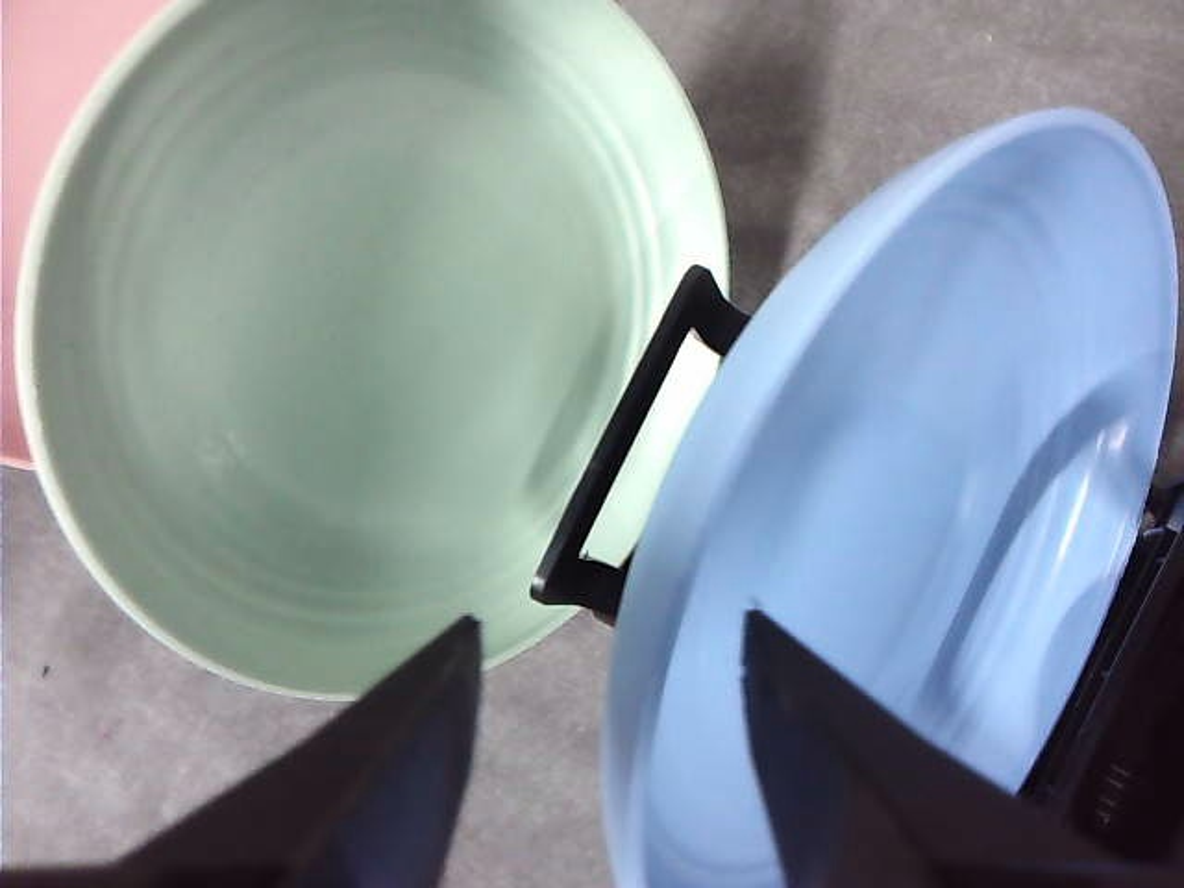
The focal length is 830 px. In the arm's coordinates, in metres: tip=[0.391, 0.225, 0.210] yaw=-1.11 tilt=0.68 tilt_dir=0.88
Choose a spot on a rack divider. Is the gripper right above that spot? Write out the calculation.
Rack divider: at (615, 443)
Going straight down, the gripper lands at: (613, 641)
Error right in the image ~ -0.028 m
Error up in the image ~ 0.054 m
Image right, in the arm's axes = (cos(yaw), sin(yaw)) = (cos(-1.11), sin(-1.11)) = (0.445, -0.896)
Image up, in the arm's axes = (-sin(yaw), cos(yaw)) = (0.896, 0.445)
Move = error right * image right + error up * image up = -0.028 * (0.445, -0.896) + 0.054 * (0.896, 0.445) = (0.036, 0.049) m
Target = tip + move = (0.391, 0.225) + (0.036, 0.049) = (0.427, 0.274) m
Distance to move = sqrt(0.036**2 + 0.049**2) = 0.061 m
Lined up (within 0.02 m)? 0.061 >= 0.02, so no
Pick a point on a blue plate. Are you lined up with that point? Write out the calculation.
Blue plate: at (925, 483)
Going straight down, the gripper lands at: (613, 641)
Error right in the image ~ 0.051 m
Error up in the image ~ 0.040 m
Image right, in the arm's axes = (cos(yaw), sin(yaw)) = (cos(-1.11), sin(-1.11)) = (0.445, -0.896)
Image up, in the arm's axes = (-sin(yaw), cos(yaw)) = (0.896, 0.445)
Move = error right * image right + error up * image up = 0.051 * (0.445, -0.896) + 0.040 * (0.896, 0.445) = (0.059, -0.028) m
Target = tip + move = (0.391, 0.225) + (0.059, -0.028) = (0.450, 0.197) m
Distance to move = sqrt(0.059**2 + (-0.028)**2) = 0.065 m
Lined up (within 0.02 m)? 0.065 >= 0.02, so no
